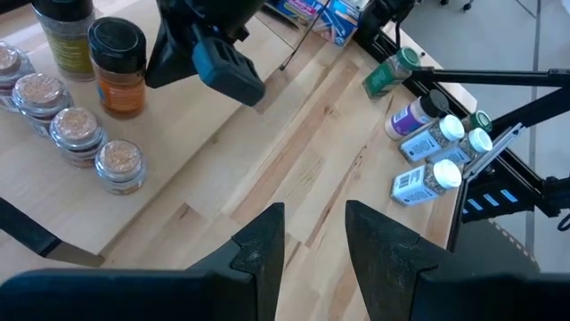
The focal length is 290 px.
how long is the thing, the white-lidded jar at pixel x=424, y=183 11.2 centimetres, roughly.
Of the green-lidded jar at pixel x=394, y=69 and the white-lidded jar at pixel x=424, y=183, which is a longer way from the camera? The green-lidded jar, by depth.
Tell me if the green-lidded jar at pixel x=394, y=69 would slide into a 8 centimetres opening without touching the sides. Yes
I want to know how far the dark-lidded jar at pixel x=118, y=40 is from the camera. 23.4 centimetres from the camera.
Do you know how wide the white-lidded jar at pixel x=424, y=183 is? Around 5.6 centimetres, I'd say.
